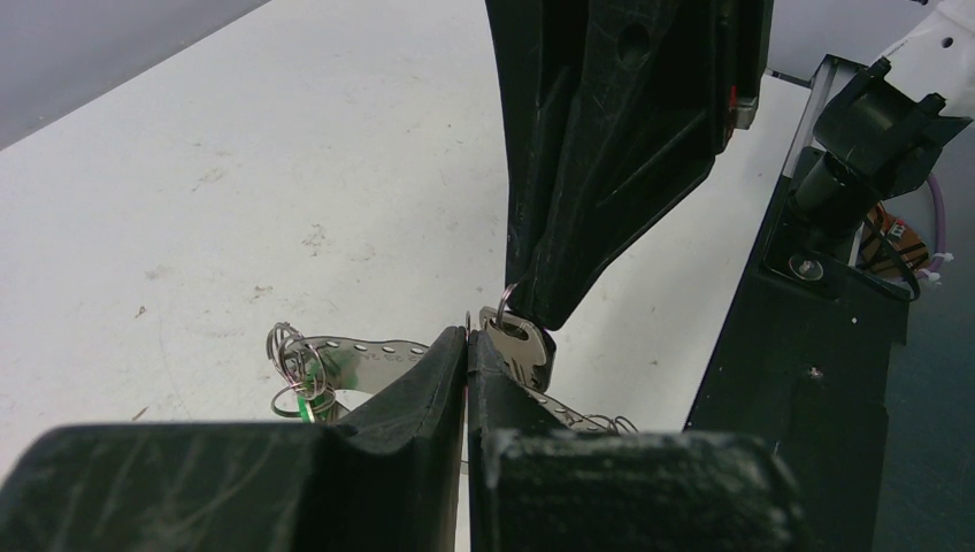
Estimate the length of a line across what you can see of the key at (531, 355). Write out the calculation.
Real size ≈ 2.6 cm
Edges: (504, 314), (549, 382)
Size in pixels = √((549 - 504)² + (382 - 314)²) = 82 px
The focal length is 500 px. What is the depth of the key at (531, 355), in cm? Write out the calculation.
Depth = focal length · real size / size in pixels = 500 · 2.6 / 82 = 15.9 cm
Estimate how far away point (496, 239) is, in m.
0.466
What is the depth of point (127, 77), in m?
0.594
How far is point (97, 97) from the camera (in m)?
0.568
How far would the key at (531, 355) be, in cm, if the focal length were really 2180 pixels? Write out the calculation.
Depth = focal length · real size / size in pixels = 2180 · 2.6 / 82 = 69.1 cm
